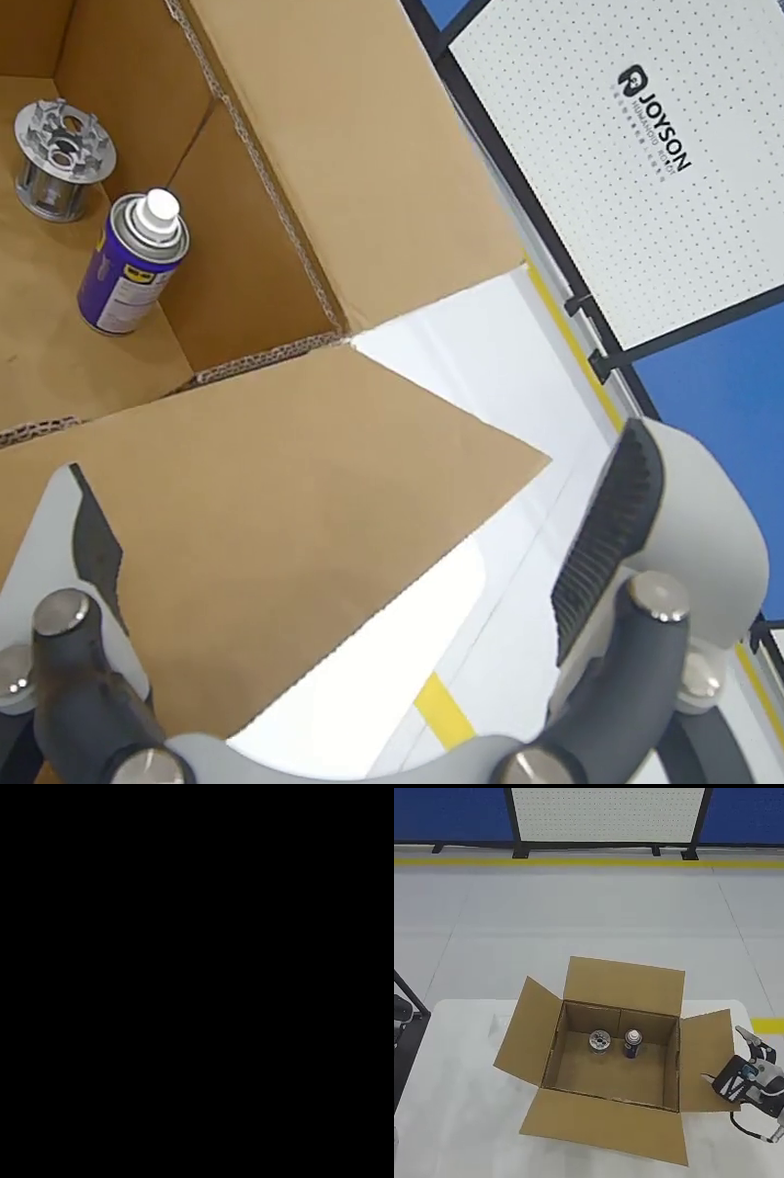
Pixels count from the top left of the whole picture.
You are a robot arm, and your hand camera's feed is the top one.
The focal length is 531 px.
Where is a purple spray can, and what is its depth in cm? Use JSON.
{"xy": [131, 263], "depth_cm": 29.1}
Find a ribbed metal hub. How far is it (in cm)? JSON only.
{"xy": [62, 153], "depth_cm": 31.7}
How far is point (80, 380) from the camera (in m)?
0.340
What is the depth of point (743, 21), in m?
1.544
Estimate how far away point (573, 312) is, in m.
2.288
